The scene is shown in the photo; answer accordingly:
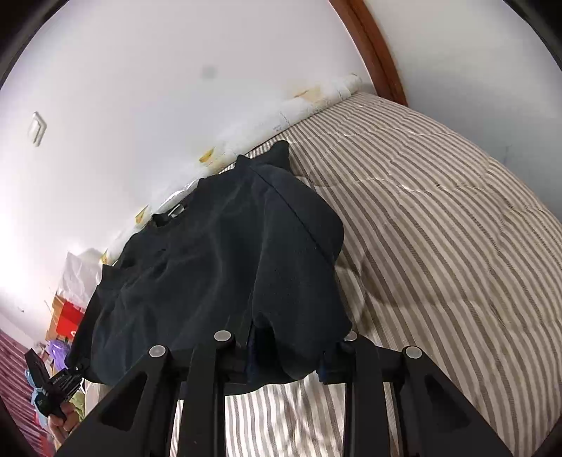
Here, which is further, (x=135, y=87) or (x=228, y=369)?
(x=135, y=87)

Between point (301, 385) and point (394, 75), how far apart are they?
1.898 ft

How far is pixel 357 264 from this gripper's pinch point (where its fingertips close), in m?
0.073

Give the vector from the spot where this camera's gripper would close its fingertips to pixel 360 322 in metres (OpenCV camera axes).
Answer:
(0.053, 0.023, 0.013)

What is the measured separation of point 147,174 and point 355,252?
521 millimetres

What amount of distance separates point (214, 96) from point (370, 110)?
315 millimetres

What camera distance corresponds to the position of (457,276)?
12.0 centimetres

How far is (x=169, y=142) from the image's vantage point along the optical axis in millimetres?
417

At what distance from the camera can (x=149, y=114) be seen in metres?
0.358

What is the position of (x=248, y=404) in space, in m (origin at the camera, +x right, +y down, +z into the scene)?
(-0.029, 0.133, 0.137)

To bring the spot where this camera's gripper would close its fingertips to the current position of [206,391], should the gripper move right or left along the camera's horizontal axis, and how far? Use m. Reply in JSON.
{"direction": "left", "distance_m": 0.024}

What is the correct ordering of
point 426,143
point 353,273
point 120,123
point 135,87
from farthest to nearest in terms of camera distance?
point 120,123, point 135,87, point 426,143, point 353,273

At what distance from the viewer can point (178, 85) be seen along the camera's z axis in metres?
0.334

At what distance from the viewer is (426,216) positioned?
15.9 centimetres

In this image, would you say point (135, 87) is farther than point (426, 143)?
Yes

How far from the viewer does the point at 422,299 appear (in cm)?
12.7

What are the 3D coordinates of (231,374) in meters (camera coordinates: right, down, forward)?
(-0.019, 0.047, 0.064)

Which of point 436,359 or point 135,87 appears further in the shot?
point 135,87

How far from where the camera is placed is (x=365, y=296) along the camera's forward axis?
152mm

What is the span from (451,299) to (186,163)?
54.3 cm

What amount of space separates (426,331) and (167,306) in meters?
0.263

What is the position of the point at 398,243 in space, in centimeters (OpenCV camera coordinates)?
(9.3, 0.4, 16.1)

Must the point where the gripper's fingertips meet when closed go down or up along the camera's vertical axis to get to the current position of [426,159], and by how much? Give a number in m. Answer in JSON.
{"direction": "up", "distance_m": 0.125}

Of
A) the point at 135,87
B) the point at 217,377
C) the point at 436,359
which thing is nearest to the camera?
the point at 217,377

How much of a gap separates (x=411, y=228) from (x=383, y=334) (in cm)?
9.0

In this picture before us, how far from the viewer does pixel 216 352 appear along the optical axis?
0.068 meters

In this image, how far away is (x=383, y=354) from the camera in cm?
6.7
